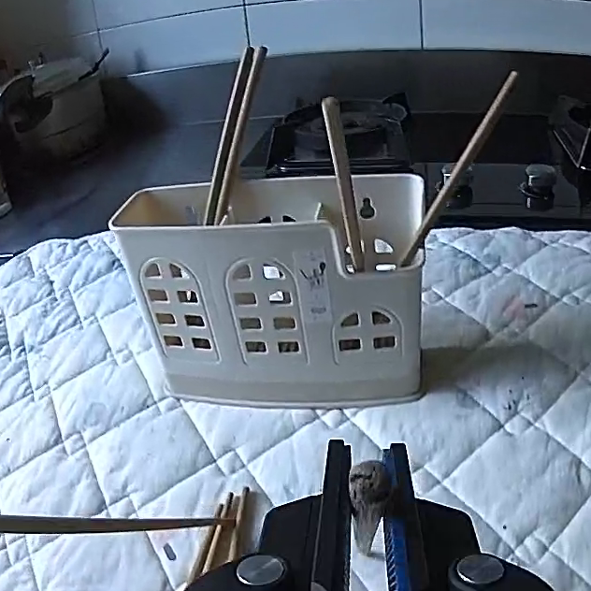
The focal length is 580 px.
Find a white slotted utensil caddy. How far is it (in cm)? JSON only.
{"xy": [258, 309], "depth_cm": 36.2}
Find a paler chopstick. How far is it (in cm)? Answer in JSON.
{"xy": [243, 69], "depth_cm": 34.7}
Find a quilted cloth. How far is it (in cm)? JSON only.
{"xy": [570, 415], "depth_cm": 38.0}
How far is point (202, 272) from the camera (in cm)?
34.8
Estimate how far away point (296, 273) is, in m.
0.343
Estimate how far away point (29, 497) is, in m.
0.343
